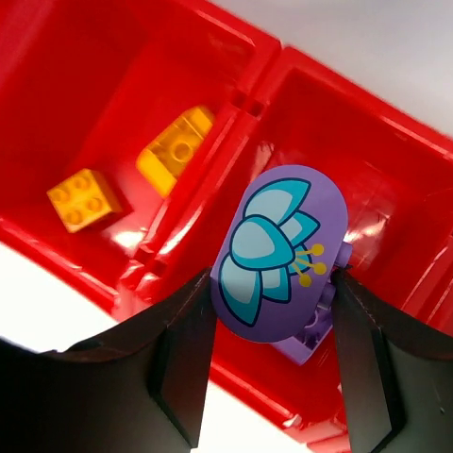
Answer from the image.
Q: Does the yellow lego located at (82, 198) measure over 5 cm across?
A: no
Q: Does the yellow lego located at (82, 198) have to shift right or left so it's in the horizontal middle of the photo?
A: right
